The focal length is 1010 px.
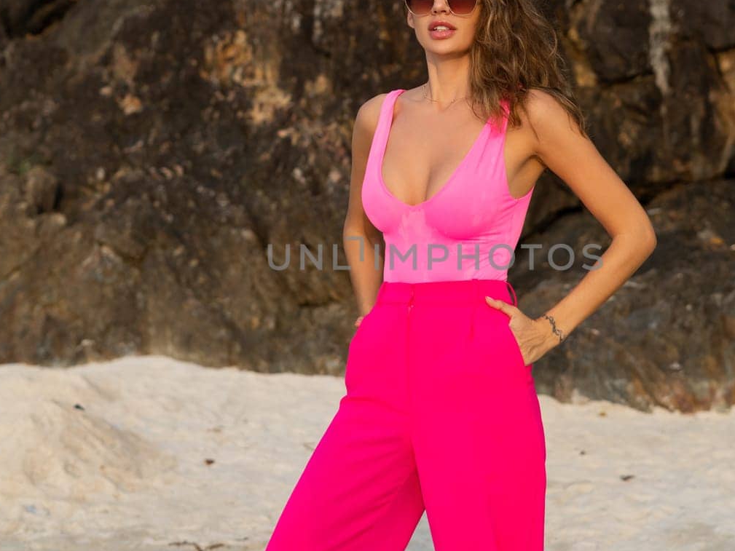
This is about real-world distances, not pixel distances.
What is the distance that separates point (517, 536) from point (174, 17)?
8.31 meters

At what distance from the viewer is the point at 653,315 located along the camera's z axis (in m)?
6.95

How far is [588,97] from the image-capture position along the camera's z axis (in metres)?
8.71

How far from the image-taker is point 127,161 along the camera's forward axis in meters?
9.14

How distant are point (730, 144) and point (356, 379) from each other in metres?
7.59

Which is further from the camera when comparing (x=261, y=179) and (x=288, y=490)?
(x=261, y=179)

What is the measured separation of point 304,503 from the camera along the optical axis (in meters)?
1.87

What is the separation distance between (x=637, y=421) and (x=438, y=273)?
5012mm

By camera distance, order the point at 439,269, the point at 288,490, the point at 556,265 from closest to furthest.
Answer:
the point at 439,269 → the point at 288,490 → the point at 556,265

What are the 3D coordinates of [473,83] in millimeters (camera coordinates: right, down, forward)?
(219, -397, 2074)

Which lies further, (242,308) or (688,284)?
(242,308)

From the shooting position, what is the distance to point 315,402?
7279 millimetres

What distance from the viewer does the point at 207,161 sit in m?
8.96

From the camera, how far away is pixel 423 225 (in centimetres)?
199

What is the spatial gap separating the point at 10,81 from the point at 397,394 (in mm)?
9196

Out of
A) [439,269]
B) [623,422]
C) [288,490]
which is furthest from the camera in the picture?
[623,422]

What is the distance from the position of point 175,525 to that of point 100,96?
572cm

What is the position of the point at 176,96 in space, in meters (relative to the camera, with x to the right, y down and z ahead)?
(-1.73, -1.63, 9.30)

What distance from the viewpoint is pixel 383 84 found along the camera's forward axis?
8.66m

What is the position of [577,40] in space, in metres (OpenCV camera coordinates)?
(1.82, -2.05, 8.69)

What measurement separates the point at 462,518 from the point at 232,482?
12.7 feet

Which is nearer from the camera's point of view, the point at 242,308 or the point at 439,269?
the point at 439,269

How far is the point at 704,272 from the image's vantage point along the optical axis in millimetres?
7061
